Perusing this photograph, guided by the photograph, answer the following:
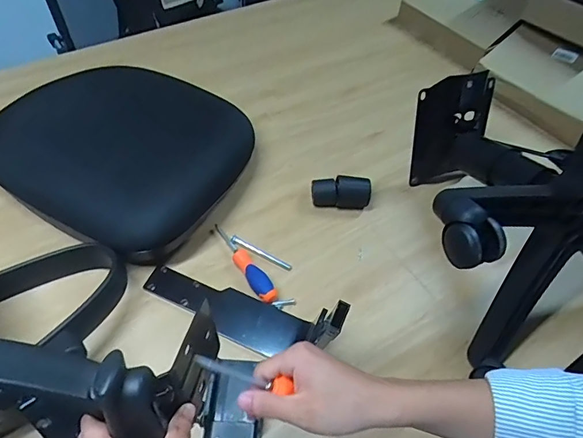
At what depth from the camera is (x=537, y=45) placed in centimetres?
108.8

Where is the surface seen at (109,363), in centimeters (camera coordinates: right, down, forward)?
(-14.2, 11.2, 34.0)

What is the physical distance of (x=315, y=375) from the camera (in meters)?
0.371

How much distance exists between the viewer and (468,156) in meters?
0.820

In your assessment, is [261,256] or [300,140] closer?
[261,256]

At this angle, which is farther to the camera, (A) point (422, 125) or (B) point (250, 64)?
(B) point (250, 64)

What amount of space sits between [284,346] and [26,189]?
0.523 metres

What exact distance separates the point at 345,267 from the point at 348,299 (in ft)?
0.203

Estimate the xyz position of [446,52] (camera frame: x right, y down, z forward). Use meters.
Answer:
(0.423, -0.454, 1.193)

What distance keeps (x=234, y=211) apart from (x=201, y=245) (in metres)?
0.104

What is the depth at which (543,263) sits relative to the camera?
62.8 centimetres

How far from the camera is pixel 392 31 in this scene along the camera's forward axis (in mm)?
1308

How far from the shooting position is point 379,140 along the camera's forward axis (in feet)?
3.257

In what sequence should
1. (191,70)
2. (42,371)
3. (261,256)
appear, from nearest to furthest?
(42,371)
(261,256)
(191,70)

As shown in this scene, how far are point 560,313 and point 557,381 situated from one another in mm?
409

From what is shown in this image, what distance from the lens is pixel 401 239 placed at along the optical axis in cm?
82.6

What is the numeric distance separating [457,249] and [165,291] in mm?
477

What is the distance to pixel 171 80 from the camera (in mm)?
929

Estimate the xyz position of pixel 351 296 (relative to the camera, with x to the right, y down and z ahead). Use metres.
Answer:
(0.103, 0.133, 0.752)

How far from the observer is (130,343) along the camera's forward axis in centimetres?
68.5

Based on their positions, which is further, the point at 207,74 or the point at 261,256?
the point at 207,74

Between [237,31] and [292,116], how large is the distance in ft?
1.578

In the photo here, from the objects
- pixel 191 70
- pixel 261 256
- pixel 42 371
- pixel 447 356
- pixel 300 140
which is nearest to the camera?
pixel 42 371
